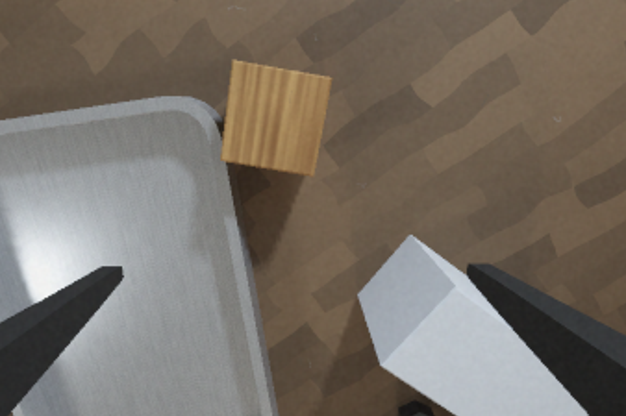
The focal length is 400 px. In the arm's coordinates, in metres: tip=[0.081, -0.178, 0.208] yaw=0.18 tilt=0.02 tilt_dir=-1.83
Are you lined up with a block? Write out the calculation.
Block: pixel (275, 117)
Where the gripper would land: (295, 180)
Offset right in the picture ≈ -0.010 m
Offset up in the picture ≈ 0.042 m
Picture right, in the arm's axes = (cos(yaw), sin(yaw)) = (cos(0.18), sin(0.18)) = (0.984, 0.179)
Picture up, in the arm's axes = (-sin(yaw), cos(yaw)) = (-0.179, 0.984)
Move = offset right × picture right + offset up × picture up = -0.010 × (0.984, 0.179) + 0.042 × (-0.179, 0.984) = (-0.017, 0.040) m
Goal = tip + move = (0.081, -0.178) + (-0.017, 0.040) = (0.064, -0.138) m
Length of the move = √((-0.017)² + 0.040²) = 0.043 m
Lined up (within 0.02 m)? 0.043 ≥ 0.02, so no
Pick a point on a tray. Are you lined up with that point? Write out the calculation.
Tray: pixel (169, 315)
Where the gripper would land: (295, 180)
Offset right in the picture ≈ -0.093 m
Offset up in the picture ≈ -0.098 m
Picture right, in the arm's axes = (cos(yaw), sin(yaw)) = (cos(0.18), sin(0.18)) = (0.984, 0.179)
Picture up, in the arm's axes = (-sin(yaw), cos(yaw)) = (-0.179, 0.984)
Move = offset right × picture right + offset up × picture up = -0.093 × (0.984, 0.179) + (-0.098) × (-0.179, 0.984) = (-0.074, -0.113) m
Goal = tip + move = (0.081, -0.178) + (-0.074, -0.113) = (0.007, -0.291) m
Length of the move = √((-0.074)² + (-0.113)²) = 0.135 m
Lined up (within 0.02 m)? 0.135 ≥ 0.02, so no
